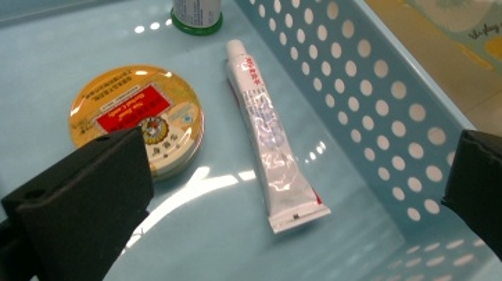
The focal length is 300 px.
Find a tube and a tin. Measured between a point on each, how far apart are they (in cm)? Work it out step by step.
Tube: at (269, 151), depth ≈ 18.2 cm
Tin: at (136, 118), depth ≈ 16.7 cm
Offset across the image ≈ 7.6 cm
Depth offset = 18.2 - 16.7 = 1.5 cm
Total distance = √(offset across the image² + depth offset²) = √(7.6² + 1.5²) = 7.7 cm
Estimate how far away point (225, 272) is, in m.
0.166
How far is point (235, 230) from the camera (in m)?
0.176
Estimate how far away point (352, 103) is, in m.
0.183
